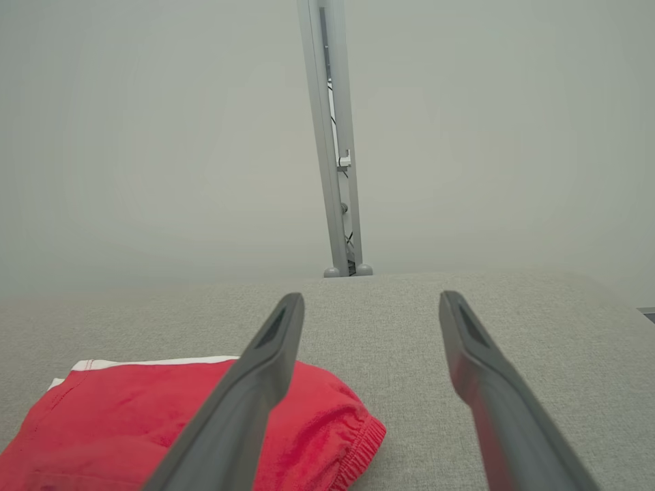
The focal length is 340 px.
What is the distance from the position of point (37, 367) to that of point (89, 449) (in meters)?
0.22

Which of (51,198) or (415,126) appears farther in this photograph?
(51,198)

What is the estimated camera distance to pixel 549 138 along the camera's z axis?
0.64m

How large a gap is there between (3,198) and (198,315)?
668mm

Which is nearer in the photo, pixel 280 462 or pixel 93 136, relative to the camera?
pixel 280 462

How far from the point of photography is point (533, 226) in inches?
27.91

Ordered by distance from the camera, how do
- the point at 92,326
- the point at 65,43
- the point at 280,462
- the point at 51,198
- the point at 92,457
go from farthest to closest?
the point at 51,198 → the point at 65,43 → the point at 92,326 → the point at 92,457 → the point at 280,462

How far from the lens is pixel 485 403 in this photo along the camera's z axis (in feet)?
0.21

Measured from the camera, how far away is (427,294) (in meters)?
0.42

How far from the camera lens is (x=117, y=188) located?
76.1 cm

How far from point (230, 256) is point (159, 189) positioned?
195 mm

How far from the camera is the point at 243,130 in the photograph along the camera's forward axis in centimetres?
69.5

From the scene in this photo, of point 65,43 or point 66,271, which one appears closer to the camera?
point 65,43

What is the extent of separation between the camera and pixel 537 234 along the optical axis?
71.6 cm

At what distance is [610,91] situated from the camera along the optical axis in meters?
0.59

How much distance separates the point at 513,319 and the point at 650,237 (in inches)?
25.09

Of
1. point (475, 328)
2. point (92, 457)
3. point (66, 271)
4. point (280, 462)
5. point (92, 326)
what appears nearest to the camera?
point (475, 328)

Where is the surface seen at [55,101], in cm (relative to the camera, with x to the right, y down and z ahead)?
(-51.0, -26.9, 69.9)

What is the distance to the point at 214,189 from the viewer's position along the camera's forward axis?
0.75 meters

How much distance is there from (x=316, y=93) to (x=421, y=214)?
31.9cm

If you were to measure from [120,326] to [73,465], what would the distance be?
0.825 ft

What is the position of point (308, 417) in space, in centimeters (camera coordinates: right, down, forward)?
(-1.2, 10.2, 19.4)

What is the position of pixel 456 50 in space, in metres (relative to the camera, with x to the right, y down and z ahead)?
(0.228, -0.347, 0.602)
